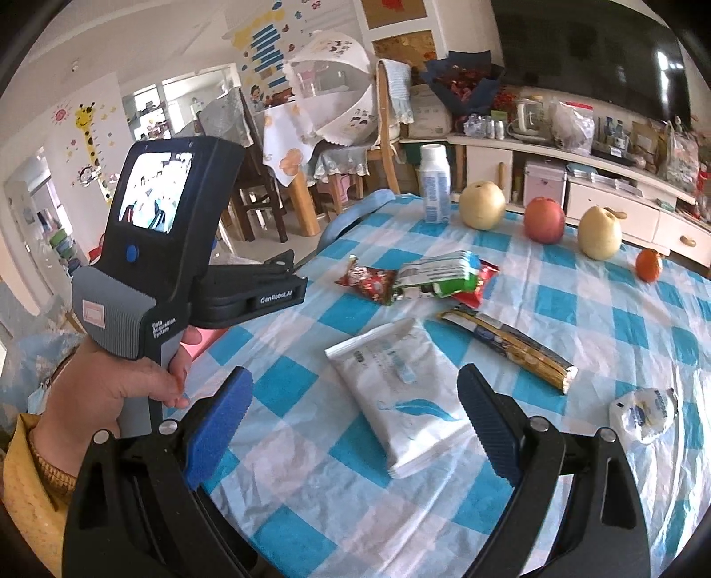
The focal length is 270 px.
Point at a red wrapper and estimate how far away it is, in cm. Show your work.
Position in the image: (373, 283)
Opposite edges: (362, 295), (372, 267)
Size in the image = sqrt((372 - 362)^2 + (295 - 267)^2) = 30 px
True size: about 3.7 cm
Distance from the camera = focal length * true size / size in the image = 270 * 3.7 / 30 = 33.3 cm
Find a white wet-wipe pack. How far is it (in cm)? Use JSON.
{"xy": [398, 376], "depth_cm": 21.9}
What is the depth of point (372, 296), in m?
0.324
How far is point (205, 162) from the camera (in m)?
0.106
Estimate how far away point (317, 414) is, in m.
0.223
